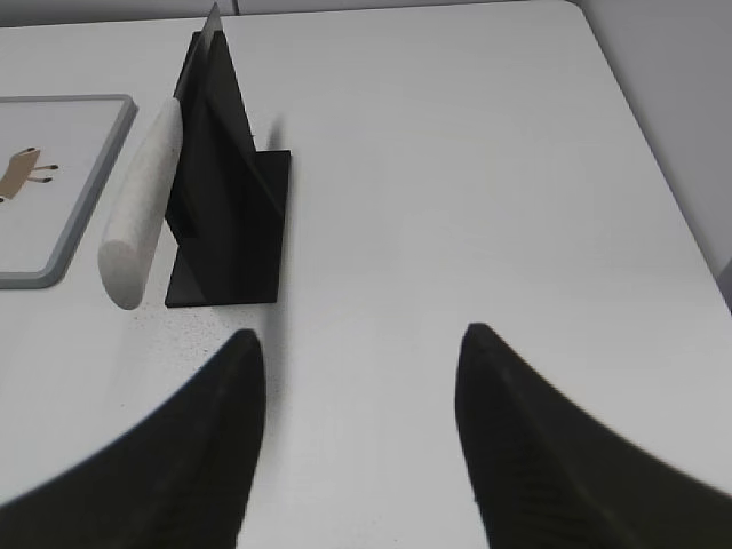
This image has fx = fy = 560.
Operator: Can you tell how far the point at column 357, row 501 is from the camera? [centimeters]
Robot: 31.3 cm or so.
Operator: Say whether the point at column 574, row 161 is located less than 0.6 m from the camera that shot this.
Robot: Yep
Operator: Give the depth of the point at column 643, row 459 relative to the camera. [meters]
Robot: Around 0.073 m.
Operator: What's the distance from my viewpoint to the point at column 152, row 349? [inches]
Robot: The camera is 14.9 in from the point at column 152, row 349.
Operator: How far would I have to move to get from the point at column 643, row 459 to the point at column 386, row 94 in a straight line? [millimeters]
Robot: I'd say 499 mm.
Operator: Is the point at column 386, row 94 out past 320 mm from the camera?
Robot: Yep
